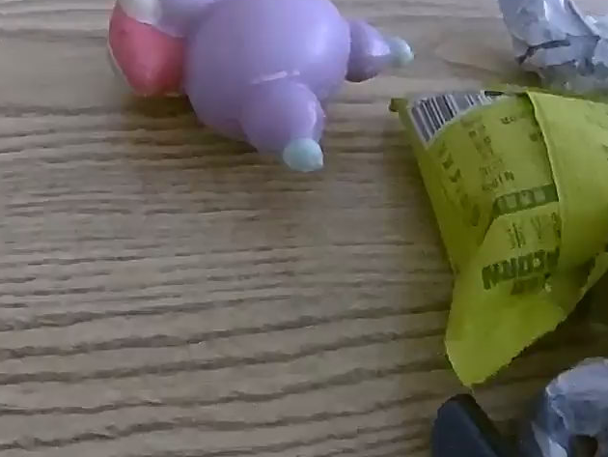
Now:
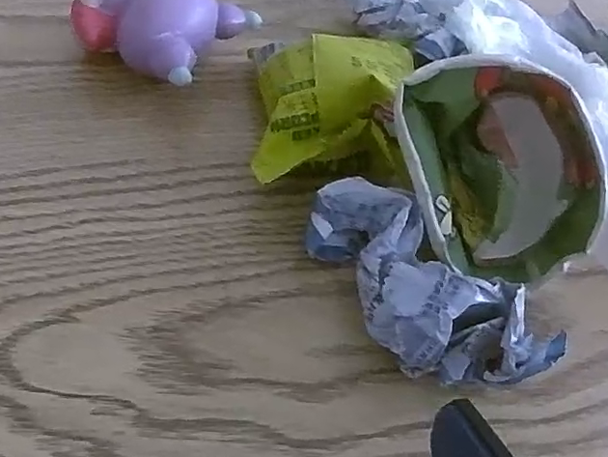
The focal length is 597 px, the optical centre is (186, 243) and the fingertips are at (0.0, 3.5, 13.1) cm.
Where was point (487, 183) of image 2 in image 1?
out of view
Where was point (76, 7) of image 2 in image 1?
[117, 20]
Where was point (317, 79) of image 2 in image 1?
[558, 187]
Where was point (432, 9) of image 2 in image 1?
out of view
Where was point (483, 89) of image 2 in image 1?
out of view
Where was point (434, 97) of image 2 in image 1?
out of view
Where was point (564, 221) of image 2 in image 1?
out of view
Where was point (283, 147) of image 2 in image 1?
[495, 310]
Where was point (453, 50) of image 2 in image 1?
out of view
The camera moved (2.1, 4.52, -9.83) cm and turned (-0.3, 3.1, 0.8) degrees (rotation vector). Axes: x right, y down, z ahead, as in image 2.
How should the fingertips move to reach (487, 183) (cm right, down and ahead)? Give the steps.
Match in image 1: out of view, so can't triangulate
Estimated depth ~ 18.6 cm
Right of the camera ~ 10.4 cm
Down from the camera ~ -2.1 cm
Offset = (right, down, depth) - fingertips = (10.4, -2.1, 18.6) - (0.0, 3.5, 13.1) = (10.4, -5.6, 5.5) cm
Is that point where the fingertips would close? no
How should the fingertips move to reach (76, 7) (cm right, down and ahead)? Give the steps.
Match in image 1: (117, 20)
Lens distortion: too large to triangulate
Estimated depth ~ 25.1 cm
Right of the camera ~ -4.9 cm
Down from the camera ~ -10.6 cm
Offset = (right, down, depth) - fingertips = (-4.9, -10.6, 25.1) - (0.0, 3.5, 13.1) = (-4.9, -14.1, 12.0) cm
Is that point where the fingertips would close? no
